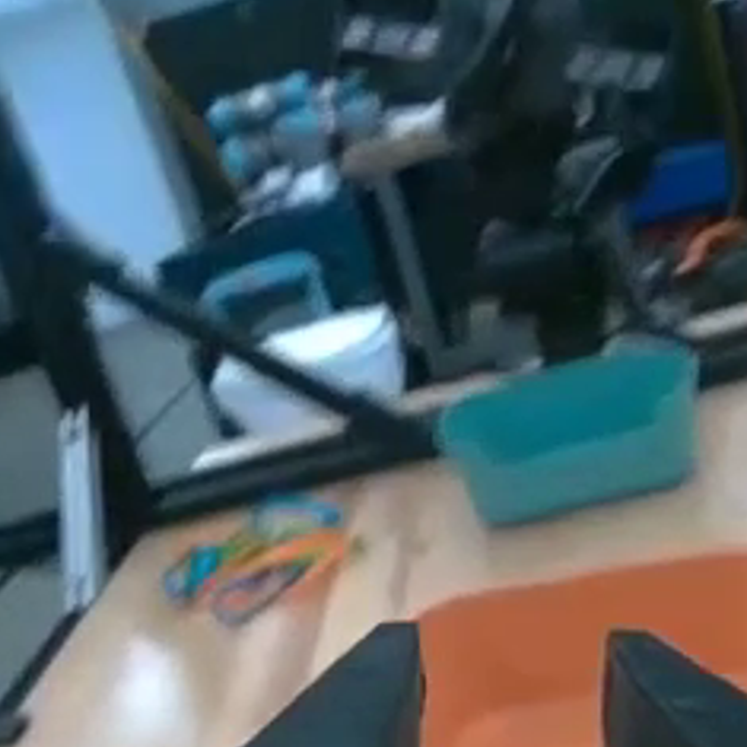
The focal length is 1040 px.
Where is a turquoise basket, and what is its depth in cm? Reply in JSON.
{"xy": [535, 433], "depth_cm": 68.8}
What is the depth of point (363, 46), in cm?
56.3
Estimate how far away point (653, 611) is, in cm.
40.9
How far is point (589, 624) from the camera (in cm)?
41.6
